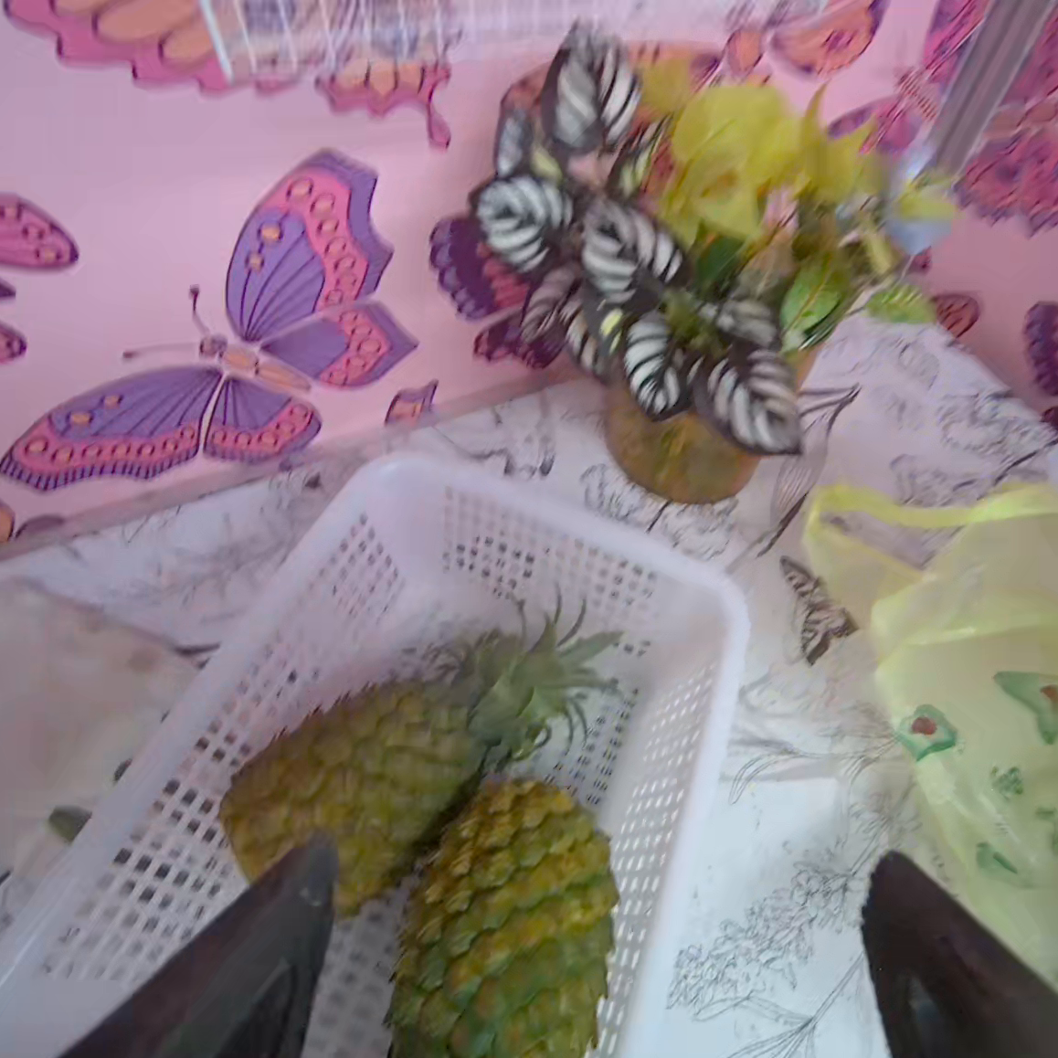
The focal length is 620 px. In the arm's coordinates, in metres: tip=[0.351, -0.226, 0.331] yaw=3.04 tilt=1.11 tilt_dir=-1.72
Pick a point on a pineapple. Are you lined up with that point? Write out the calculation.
Pineapple: at (498, 988)
Spot straight below the gripper: (550, 978)
Offset right in the picture ≈ -0.022 m
Offset up in the picture ≈ -0.004 m
Picture right, in the arm's axes = (cos(yaw), sin(yaw)) = (cos(3.04), sin(3.04)) = (-0.995, 0.101)
Picture up, in the arm's axes = (-sin(yaw), cos(yaw)) = (-0.101, -0.995)
Move = offset right · picture right + offset up · picture up = -0.022 · (-0.995, 0.101) + (-0.004) · (-0.101, -0.995) = (0.022, 0.002) m
Target = tip + move = (0.351, -0.226) + (0.022, 0.002) = (0.373, -0.224) m
Distance to move = √(0.022² + 0.002²) = 0.022 m
Lined up (within 0.02 m)? 0.022 ≥ 0.02, so no
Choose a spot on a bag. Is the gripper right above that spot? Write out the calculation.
Bag: at (1041, 733)
Spot straight below the gripper: (550, 978)
Offset right in the picture ≈ 0.298 m
Offset up in the picture ≈ 0.121 m
Picture right, in the arm's axes = (cos(yaw), sin(yaw)) = (cos(3.04), sin(3.04)) = (-0.995, 0.101)
Picture up, in the arm's axes = (-sin(yaw), cos(yaw)) = (-0.101, -0.995)
Move = offset right · picture right + offset up · picture up = 0.298 · (-0.995, 0.101) + 0.121 · (-0.101, -0.995) = (-0.309, -0.090) m
Target = tip + move = (0.351, -0.226) + (-0.309, -0.090) = (0.042, -0.316) m
Distance to move = √((-0.309)² + (-0.090)²) = 0.322 m
Lined up (within 0.02 m)? 0.322 ≥ 0.02, so no
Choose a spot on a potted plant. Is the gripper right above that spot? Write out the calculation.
Potted plant: at (669, 260)
Spot straight below the gripper: (550, 978)
Offset right in the picture ≈ 0.038 m
Offset up in the picture ≈ 0.263 m
Picture right, in the arm's axes = (cos(yaw), sin(yaw)) = (cos(3.04), sin(3.04)) = (-0.995, 0.101)
Picture up, in the arm's axes = (-sin(yaw), cos(yaw)) = (-0.101, -0.995)
Move = offset right · picture right + offset up · picture up = 0.038 · (-0.995, 0.101) + 0.263 · (-0.101, -0.995) = (-0.064, -0.258) m
Target = tip + move = (0.351, -0.226) + (-0.064, -0.258) = (0.287, -0.484) m
Distance to move = √((-0.064)² + (-0.258)²) = 0.266 m
Lined up (within 0.02 m)? 0.266 ≥ 0.02, so no
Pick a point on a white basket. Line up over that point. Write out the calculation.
White basket: at (438, 542)
Spot straight below the gripper: (550, 978)
Offset right in the picture ≈ -0.093 m
Offset up in the picture ≈ 0.252 m
Picture right, in the arm's axes = (cos(yaw), sin(yaw)) = (cos(3.04), sin(3.04)) = (-0.995, 0.101)
Picture up, in the arm's axes = (-sin(yaw), cos(yaw)) = (-0.101, -0.995)
Move = offset right · picture right + offset up · picture up = -0.093 · (-0.995, 0.101) + 0.252 · (-0.101, -0.995) = (0.067, -0.260) m
Target = tip + move = (0.351, -0.226) + (0.067, -0.260) = (0.418, -0.486) m
Distance to move = √(0.067² + (-0.260)²) = 0.268 m
Lined up to begin with (within 0.02 m)? 0.268 ≥ 0.02, so no
